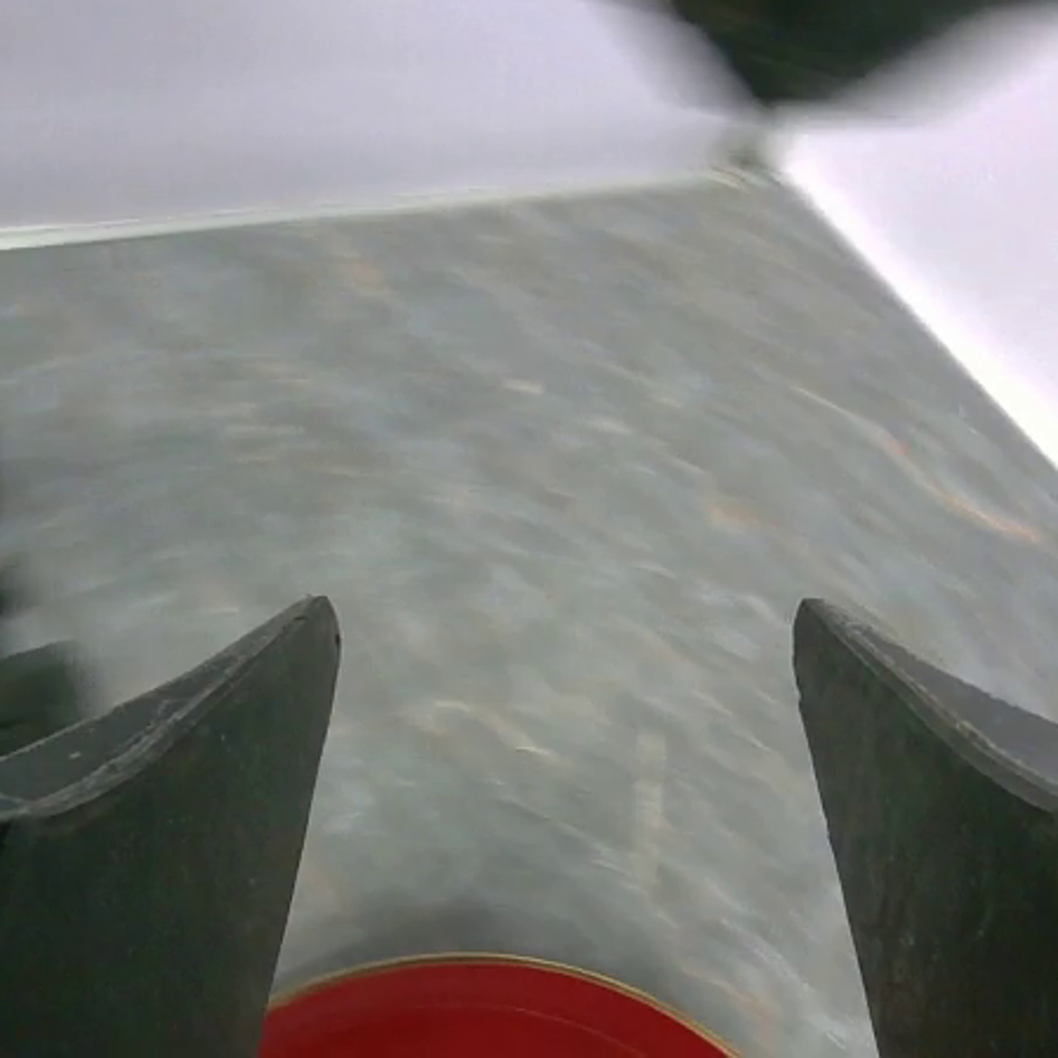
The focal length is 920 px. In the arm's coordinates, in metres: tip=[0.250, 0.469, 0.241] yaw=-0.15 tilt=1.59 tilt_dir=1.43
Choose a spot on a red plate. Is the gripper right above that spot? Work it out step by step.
Red plate: pixel (437, 1004)
Going straight down, the gripper lands at: (566, 623)
Gap right in the picture: about 0.021 m (as if seen from straight overhead; perspective puts the point's pixel left of the landing spot)
Gap up in the picture: about -0.010 m
Picture right, in the arm's axes = (cos(yaw), sin(yaw)) = (cos(-0.15), sin(-0.15)) = (0.989, -0.149)
Picture up, in the arm's axes = (-sin(yaw), cos(yaw)) = (0.149, 0.989)
Move = gap right * picture right + gap up * picture up = 0.021 * (0.989, -0.149) + (-0.010) * (0.149, 0.989) = (0.019, -0.013) m
Goal = tip + move = (0.250, 0.469) + (0.019, -0.013) = (0.269, 0.456) m
Length of the move = sqrt(0.019^2 + (-0.013)^2) = 0.023 m
Lined up (within 0.02 m)? 0.023 >= 0.02, so no
